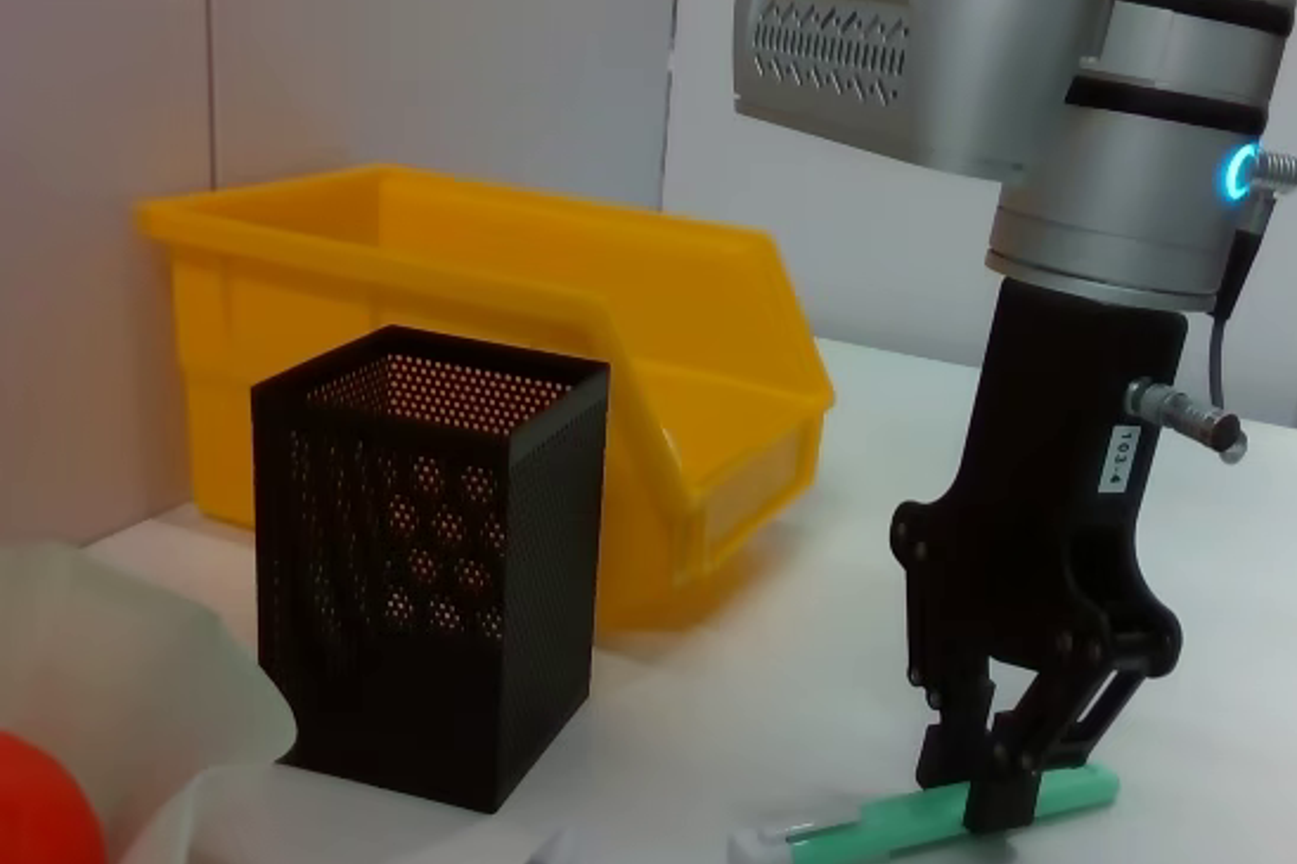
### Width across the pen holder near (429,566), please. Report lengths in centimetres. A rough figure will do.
about 10 centimetres

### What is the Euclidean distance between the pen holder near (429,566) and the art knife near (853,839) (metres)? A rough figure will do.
about 0.13 metres

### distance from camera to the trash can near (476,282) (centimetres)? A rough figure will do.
about 46 centimetres

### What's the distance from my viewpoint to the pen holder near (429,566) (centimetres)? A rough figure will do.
about 37 centimetres

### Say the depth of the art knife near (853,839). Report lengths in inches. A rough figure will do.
about 15 inches

